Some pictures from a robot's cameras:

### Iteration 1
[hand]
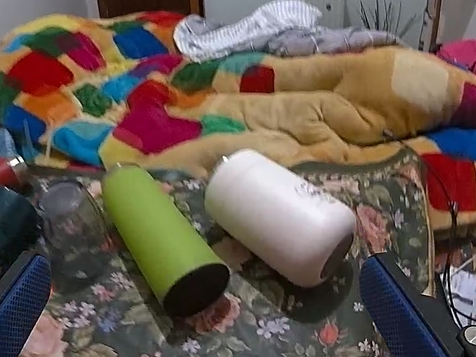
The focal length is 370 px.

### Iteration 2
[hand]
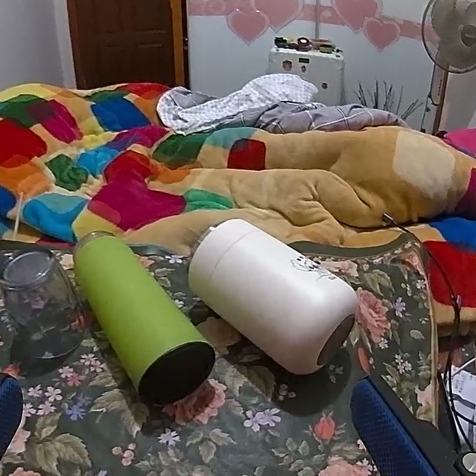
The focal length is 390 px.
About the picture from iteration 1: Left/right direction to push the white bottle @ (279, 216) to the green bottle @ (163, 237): left.

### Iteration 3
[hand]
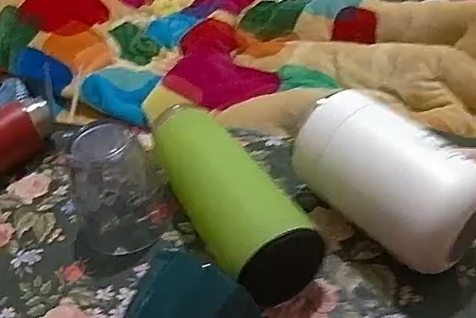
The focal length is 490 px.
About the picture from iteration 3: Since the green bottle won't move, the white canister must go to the left in the image to meet it.
